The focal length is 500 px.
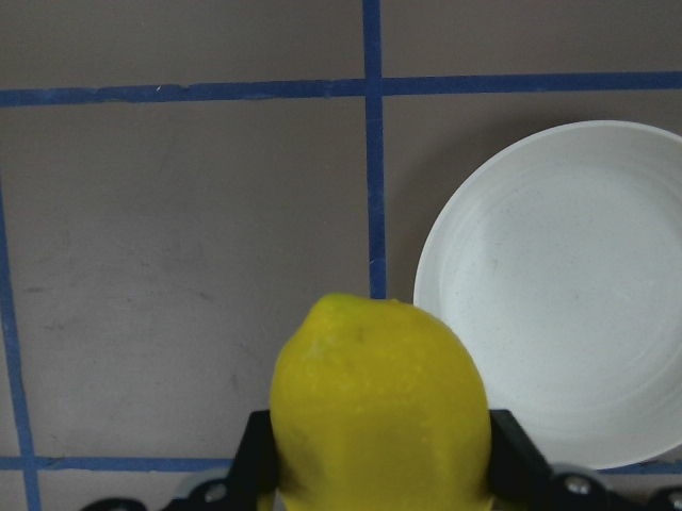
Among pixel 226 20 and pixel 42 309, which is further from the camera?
pixel 42 309

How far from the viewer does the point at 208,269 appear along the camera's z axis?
30.9 cm

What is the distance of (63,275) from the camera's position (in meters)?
0.31

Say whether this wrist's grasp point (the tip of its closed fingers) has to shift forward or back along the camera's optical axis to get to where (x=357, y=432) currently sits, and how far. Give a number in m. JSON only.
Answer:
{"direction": "back", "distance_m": 0.034}

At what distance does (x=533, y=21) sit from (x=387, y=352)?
0.780 ft

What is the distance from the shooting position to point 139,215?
306 mm

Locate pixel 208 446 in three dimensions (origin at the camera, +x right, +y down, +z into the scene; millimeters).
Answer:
(-89, 126, 326)

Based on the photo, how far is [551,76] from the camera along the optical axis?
0.928 feet

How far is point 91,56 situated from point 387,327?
26.5 cm

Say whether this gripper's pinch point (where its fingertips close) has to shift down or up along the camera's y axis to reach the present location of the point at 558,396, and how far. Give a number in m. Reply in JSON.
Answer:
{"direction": "down", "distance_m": 0.029}

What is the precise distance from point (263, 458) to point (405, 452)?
1.47 inches

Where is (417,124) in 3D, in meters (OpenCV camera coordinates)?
(0.043, -0.077, 0.290)

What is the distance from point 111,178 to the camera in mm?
304

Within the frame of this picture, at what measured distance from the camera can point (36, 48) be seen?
0.967 feet

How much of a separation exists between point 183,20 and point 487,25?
0.574 feet

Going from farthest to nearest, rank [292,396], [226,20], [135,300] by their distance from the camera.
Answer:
1. [135,300]
2. [226,20]
3. [292,396]

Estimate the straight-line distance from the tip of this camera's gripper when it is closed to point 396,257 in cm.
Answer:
15.4

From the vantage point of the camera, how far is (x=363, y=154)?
0.29m

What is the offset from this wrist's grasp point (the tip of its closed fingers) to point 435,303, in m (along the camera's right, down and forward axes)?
(0.042, -0.029, 0.131)

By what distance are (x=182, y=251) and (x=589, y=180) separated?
0.809 ft

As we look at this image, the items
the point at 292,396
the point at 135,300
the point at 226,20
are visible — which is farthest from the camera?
the point at 135,300

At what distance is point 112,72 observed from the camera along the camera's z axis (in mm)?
295

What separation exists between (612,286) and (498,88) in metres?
0.14

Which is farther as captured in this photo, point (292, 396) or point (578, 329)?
point (578, 329)

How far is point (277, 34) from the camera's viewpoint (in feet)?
0.94

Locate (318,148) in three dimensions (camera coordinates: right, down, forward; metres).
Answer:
(-0.015, -0.064, 0.295)

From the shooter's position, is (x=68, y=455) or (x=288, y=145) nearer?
(x=288, y=145)
